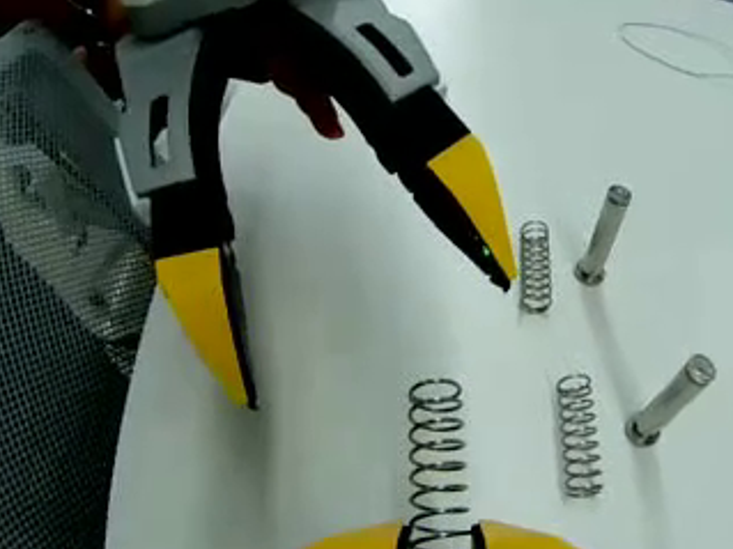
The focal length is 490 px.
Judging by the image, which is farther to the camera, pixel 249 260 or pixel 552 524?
pixel 249 260

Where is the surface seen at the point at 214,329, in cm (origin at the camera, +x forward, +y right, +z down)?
(13.3, -4.3, 1.5)

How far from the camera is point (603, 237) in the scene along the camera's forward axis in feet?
0.688

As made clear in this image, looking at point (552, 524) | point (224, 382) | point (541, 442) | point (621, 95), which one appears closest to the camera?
point (224, 382)

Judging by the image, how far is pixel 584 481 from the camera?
0.558 ft

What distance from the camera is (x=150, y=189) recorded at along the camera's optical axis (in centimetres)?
13.7

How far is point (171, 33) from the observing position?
5.63 inches

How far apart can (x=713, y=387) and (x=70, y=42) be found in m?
0.395

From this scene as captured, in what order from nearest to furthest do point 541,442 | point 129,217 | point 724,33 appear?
point 541,442, point 129,217, point 724,33

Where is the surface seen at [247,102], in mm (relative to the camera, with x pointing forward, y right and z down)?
(378, -102, -142)

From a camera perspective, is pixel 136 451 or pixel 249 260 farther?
pixel 249 260

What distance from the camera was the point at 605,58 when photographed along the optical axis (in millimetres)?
411

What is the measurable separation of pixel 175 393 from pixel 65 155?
159 millimetres

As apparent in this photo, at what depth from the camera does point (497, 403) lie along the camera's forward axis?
197mm

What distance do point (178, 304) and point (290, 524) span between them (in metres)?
0.099

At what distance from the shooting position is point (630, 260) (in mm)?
241

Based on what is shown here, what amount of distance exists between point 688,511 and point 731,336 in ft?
0.342

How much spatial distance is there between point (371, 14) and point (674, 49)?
1.595ft

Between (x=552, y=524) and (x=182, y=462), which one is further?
(x=182, y=462)

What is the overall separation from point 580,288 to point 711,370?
0.103m

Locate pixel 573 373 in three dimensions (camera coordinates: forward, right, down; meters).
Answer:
(0.203, 0.093, 0.045)

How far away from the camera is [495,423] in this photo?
0.192m

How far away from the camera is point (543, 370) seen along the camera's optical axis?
0.205 metres
